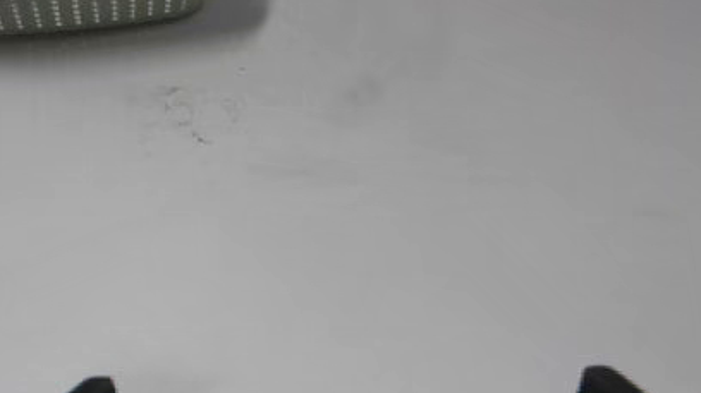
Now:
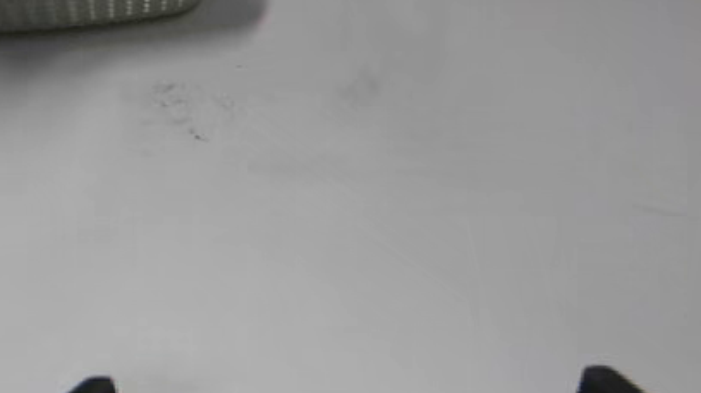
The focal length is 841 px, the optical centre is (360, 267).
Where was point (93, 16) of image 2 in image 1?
[97, 19]
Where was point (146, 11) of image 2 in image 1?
[150, 14]
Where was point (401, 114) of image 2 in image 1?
[403, 116]
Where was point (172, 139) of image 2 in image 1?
[175, 142]
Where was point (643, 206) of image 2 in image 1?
[644, 209]
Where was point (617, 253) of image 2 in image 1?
[618, 255]
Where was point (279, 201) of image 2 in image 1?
[281, 203]
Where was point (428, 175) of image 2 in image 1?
[430, 178]
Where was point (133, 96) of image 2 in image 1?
[136, 99]
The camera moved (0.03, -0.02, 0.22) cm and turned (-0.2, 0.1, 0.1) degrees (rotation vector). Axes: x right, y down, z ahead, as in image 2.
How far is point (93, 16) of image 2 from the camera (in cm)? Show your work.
Match in image 1: (97, 19)
Lens distortion: small
Without the rotation = (97, 19) rotated by (0.2, -0.1, -0.1) degrees = (95, 16)
Shift in x = 95 - 93 = 2 px, too small to triangulate
Estimated depth ≈ 48.7 cm
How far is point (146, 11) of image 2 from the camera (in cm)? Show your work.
Match in image 1: (150, 14)
Lens distortion: small
Without the rotation = (150, 14) rotated by (0.2, -0.1, -0.1) degrees = (148, 11)
Shift in x = 148 - 146 = 2 px, too small to triangulate
Estimated depth ≈ 49.8 cm
